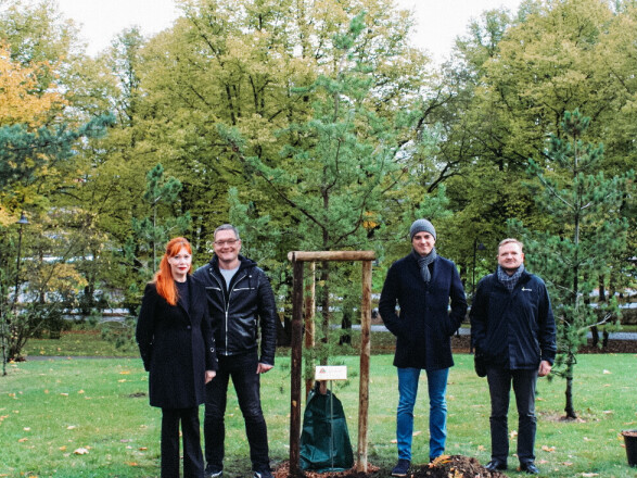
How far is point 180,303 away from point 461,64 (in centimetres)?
2469

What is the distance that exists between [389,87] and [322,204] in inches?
671

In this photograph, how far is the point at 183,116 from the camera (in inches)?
801

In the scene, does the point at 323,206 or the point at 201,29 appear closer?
the point at 323,206

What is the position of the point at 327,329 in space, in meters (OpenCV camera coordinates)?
(0.09, 0.89, 6.55)

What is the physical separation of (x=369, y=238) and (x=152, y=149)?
53.3 ft

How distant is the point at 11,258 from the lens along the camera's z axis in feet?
53.8

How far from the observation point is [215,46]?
21.8 meters

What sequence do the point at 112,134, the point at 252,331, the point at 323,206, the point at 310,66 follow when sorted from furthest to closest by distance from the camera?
the point at 112,134 → the point at 310,66 → the point at 323,206 → the point at 252,331

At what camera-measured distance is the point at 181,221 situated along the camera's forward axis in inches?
365

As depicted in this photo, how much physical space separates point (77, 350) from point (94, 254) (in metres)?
4.27

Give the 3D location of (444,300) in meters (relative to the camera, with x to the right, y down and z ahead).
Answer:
(1.07, 0.52, 5.65)

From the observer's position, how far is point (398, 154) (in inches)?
329

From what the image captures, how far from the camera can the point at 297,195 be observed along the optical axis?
696 centimetres

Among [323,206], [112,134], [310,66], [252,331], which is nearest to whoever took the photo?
[252,331]

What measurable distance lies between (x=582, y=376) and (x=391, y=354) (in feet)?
30.0

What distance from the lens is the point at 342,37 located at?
22.3 ft

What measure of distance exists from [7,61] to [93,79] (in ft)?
20.2

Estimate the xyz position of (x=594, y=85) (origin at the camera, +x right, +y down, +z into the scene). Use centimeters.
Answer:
(927, -517, 2241)

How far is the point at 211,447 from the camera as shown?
5685 mm

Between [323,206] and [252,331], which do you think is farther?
[323,206]

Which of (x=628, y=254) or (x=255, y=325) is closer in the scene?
(x=255, y=325)

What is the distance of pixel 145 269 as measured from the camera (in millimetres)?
9529
